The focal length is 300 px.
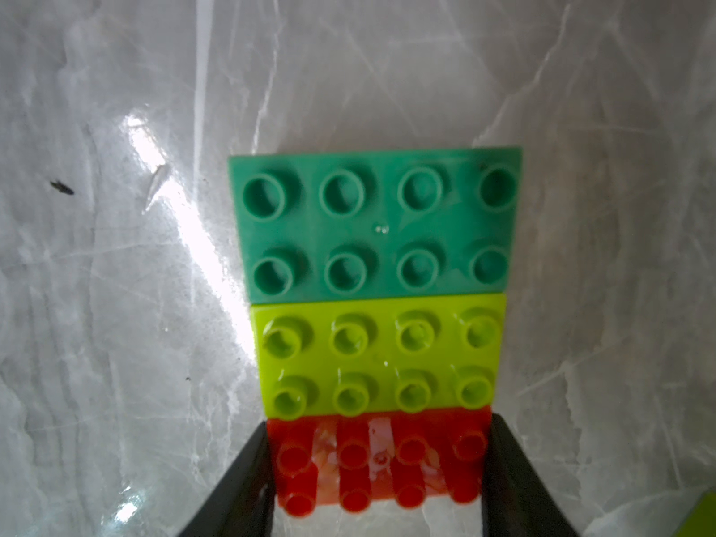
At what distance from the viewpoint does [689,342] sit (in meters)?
0.128

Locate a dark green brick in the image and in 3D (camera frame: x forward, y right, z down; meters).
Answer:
[375,223], at (0.064, 0.004, -0.009)

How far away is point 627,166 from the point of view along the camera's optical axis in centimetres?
10.5

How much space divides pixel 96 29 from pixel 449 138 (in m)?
0.109

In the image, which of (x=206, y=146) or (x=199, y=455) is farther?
(x=199, y=455)

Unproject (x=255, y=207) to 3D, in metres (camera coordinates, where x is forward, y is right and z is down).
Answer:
(0.061, -0.021, -0.011)

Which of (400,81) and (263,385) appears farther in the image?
(400,81)

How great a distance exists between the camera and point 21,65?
0.287ft

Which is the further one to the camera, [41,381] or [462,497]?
[41,381]

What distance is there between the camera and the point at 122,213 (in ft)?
0.333

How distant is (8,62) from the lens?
0.286 ft

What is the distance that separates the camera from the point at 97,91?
91 mm

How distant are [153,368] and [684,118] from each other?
20.9 cm

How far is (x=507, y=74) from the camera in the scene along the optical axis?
95 millimetres

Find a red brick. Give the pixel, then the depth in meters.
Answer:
(377, 460), 0.082 meters

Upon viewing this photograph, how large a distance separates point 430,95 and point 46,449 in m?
0.202

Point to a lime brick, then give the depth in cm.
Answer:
[377, 356], 7.3 cm

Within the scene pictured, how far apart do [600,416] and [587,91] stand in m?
0.129

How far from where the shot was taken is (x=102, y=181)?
0.322 feet

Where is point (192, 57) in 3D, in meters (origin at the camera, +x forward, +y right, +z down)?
(0.089, -0.049, -0.059)
